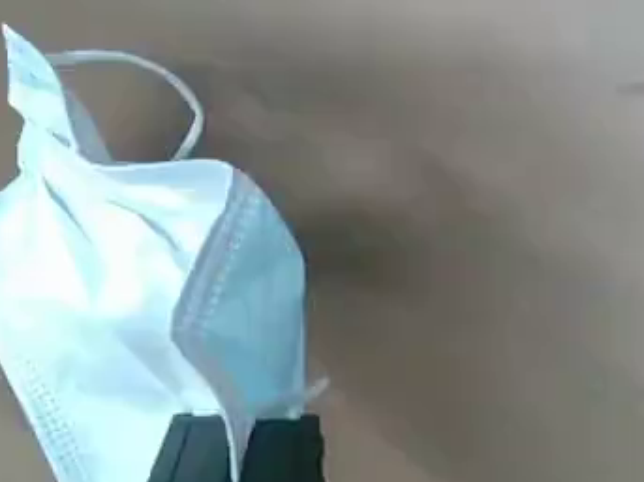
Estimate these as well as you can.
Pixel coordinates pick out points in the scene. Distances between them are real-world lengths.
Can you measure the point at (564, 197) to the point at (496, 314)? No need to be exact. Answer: 5 cm
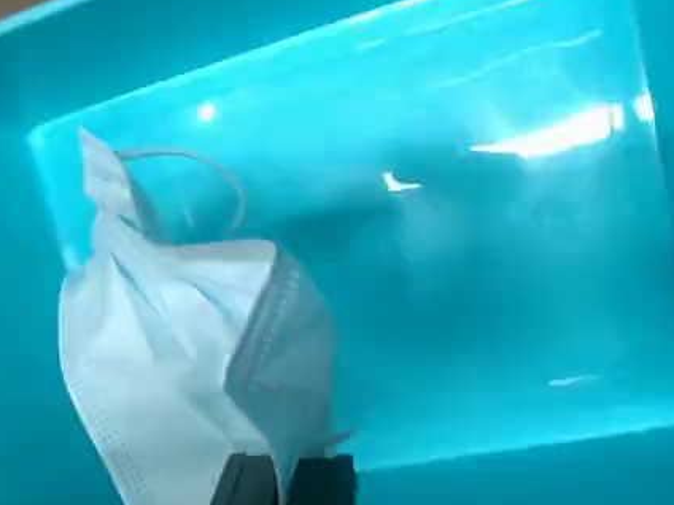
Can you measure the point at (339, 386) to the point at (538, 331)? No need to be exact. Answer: 10 cm
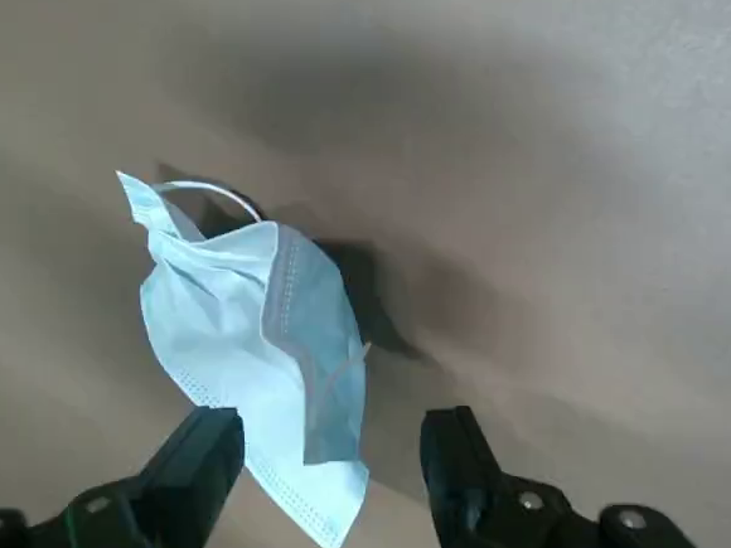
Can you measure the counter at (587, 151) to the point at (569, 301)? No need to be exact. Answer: 6 cm
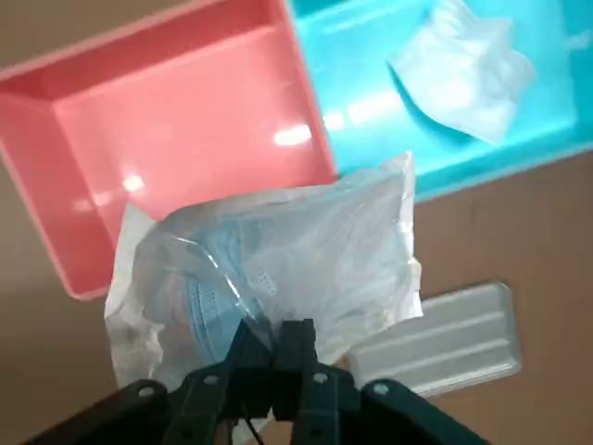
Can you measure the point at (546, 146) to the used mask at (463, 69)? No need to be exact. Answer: 14 cm
